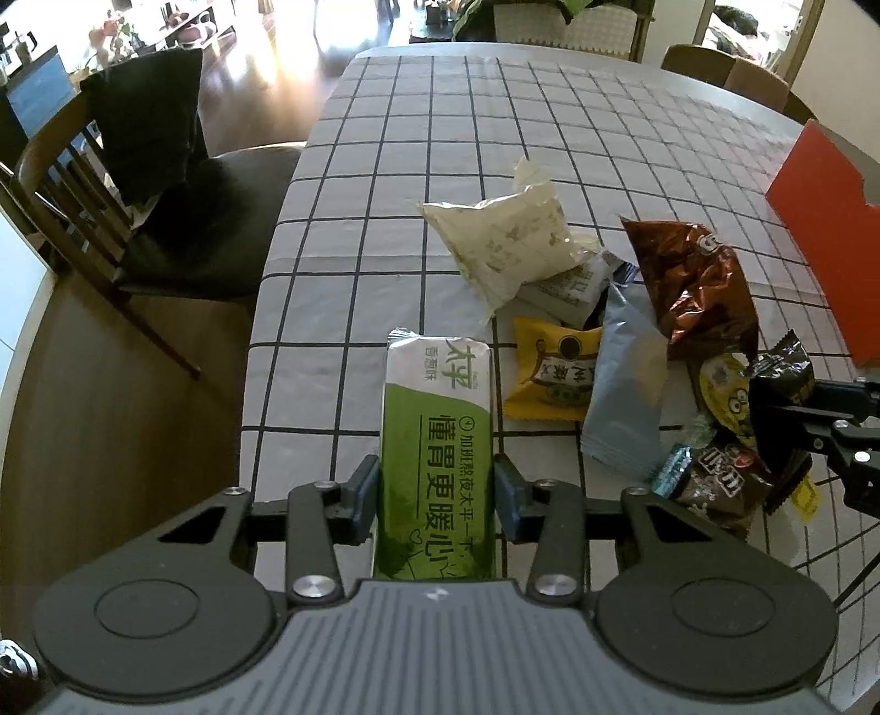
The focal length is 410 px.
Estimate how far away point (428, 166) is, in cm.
28.2
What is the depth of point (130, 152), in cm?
60.2
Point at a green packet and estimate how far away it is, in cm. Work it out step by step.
Pixel: (435, 502)
Edge pixels: (380, 454), (491, 459)
Size in pixels = sqrt((491 - 380)^2 + (459 - 454)^2) = 111 px
True size ≈ 3.8 cm
Distance from the camera = focal length * true size / size in pixels = 410 * 3.8 / 111 = 14.0 cm
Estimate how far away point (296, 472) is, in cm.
18.2
